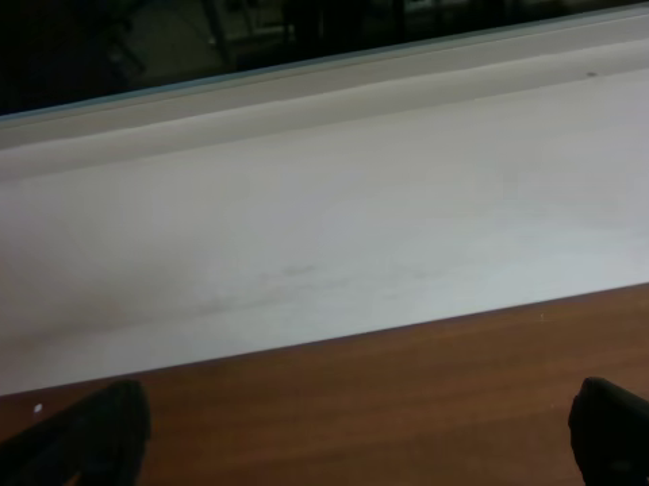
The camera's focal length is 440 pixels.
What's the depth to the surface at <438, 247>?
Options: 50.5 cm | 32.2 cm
50.5 cm
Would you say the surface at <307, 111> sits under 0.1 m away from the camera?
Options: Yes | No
No
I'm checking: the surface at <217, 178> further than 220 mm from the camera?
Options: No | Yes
Yes
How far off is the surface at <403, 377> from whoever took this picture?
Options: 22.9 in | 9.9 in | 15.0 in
22.9 in
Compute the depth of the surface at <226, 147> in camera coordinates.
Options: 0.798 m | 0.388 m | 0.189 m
0.388 m
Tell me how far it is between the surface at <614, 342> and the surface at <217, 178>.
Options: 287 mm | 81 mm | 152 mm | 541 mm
541 mm
